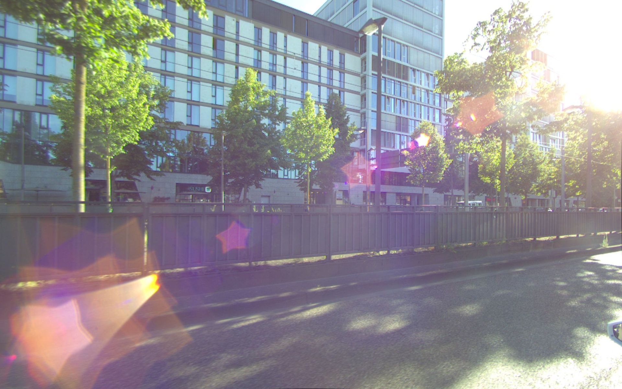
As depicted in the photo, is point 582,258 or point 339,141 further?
point 339,141

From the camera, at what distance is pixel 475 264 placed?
264 inches

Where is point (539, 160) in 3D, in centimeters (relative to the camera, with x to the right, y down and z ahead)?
(3618, -553, 5110)

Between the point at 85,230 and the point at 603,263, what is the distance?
10.9m

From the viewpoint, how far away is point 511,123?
8.59 metres

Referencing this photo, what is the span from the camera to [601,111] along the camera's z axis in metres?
15.1

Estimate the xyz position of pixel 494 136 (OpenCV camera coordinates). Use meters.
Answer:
(5.07, -1.61, 8.92)

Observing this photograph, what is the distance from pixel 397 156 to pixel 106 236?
32047 millimetres

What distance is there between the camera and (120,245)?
13.1 ft

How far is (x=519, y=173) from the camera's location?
5288 centimetres

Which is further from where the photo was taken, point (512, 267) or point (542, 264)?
point (542, 264)

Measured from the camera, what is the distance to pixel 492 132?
341 inches

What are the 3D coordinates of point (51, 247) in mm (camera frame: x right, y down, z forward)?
(-2988, 559, 3636)

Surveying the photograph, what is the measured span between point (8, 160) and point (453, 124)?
39789 mm

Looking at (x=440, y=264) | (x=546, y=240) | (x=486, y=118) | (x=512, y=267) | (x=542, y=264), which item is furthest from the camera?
(x=546, y=240)

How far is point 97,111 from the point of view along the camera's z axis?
13407mm

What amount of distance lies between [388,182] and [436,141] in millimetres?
32922

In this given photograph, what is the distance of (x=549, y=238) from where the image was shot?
9.68m

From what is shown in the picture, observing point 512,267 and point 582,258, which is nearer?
point 512,267

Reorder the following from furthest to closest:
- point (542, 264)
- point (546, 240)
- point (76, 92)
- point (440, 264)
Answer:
point (546, 240) → point (542, 264) → point (440, 264) → point (76, 92)

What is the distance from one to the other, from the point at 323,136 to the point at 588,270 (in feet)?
43.6

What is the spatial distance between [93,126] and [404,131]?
49501mm

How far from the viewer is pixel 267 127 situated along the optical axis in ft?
97.4
